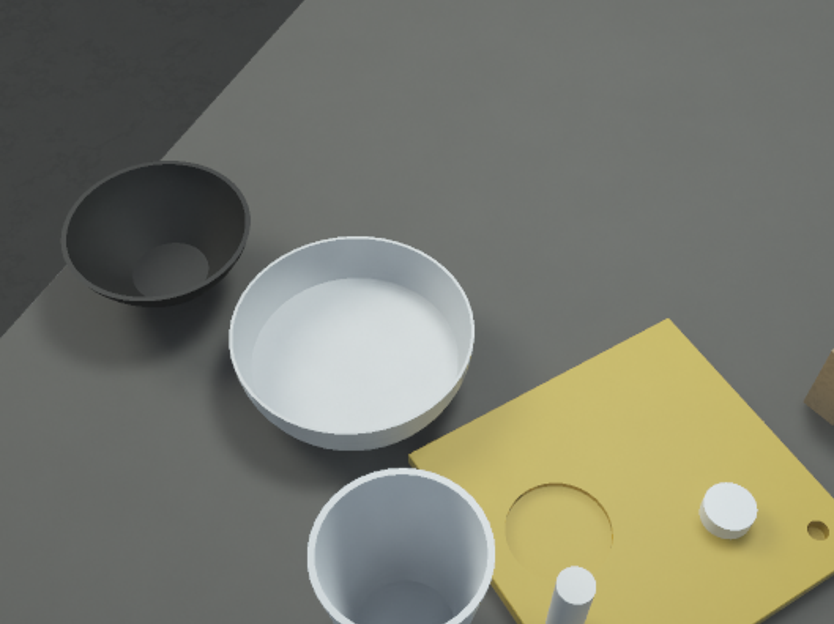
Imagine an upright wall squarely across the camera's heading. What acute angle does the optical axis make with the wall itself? roughly 37 degrees
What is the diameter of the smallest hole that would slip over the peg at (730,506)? roughly 1in
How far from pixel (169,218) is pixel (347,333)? roughly 5in
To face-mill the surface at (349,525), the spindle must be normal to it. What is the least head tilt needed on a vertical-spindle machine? roughly 83 degrees
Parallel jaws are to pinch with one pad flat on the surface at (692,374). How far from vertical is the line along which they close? roughly 0 degrees
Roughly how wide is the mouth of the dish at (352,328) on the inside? roughly 5in
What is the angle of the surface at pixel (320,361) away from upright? roughly 90 degrees
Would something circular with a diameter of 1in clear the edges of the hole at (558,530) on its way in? yep
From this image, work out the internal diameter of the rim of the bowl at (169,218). roughly 4in
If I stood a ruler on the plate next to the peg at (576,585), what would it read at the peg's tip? roughly 2in
